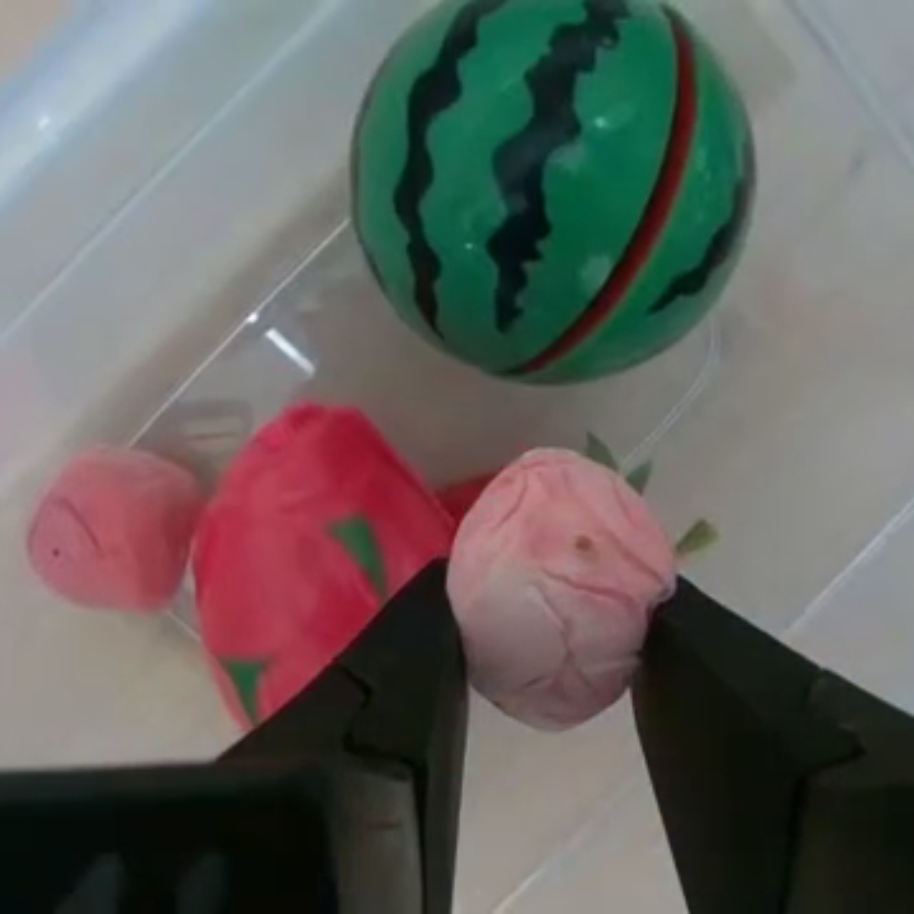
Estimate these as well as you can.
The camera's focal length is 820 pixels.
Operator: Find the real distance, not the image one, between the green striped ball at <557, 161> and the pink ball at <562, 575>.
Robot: roughly 5.4 centimetres
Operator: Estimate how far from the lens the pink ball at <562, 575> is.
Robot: roughly 8.4 centimetres
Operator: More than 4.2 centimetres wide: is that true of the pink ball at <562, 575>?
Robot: no
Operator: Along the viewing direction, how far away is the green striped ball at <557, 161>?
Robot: roughly 10.4 centimetres
